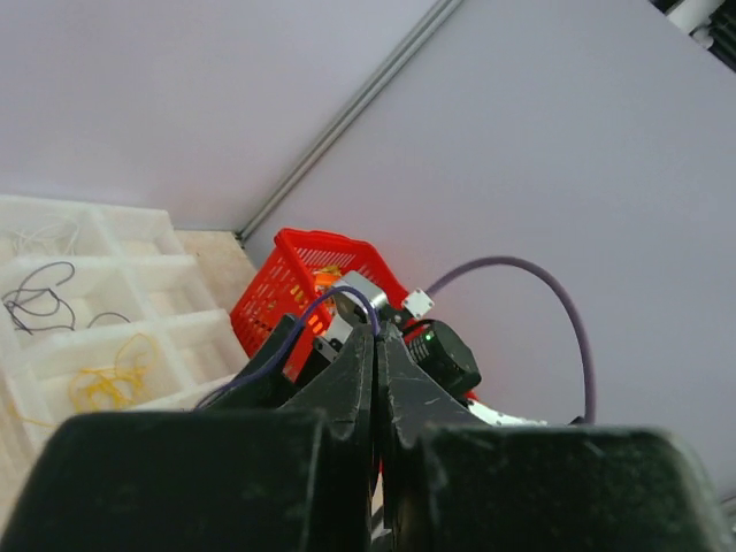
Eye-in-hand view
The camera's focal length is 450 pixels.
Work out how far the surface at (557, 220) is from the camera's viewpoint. I'd estimate 0.855 meters.
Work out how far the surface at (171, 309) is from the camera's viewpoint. I'd estimate 0.806 meters.
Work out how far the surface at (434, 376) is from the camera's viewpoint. I'd estimate 0.390 meters.
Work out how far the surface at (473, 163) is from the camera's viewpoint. I'd estimate 0.919 meters.
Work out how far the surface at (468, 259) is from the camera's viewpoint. I'd estimate 0.936 meters.
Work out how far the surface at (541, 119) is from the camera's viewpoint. I'd estimate 0.856 meters.
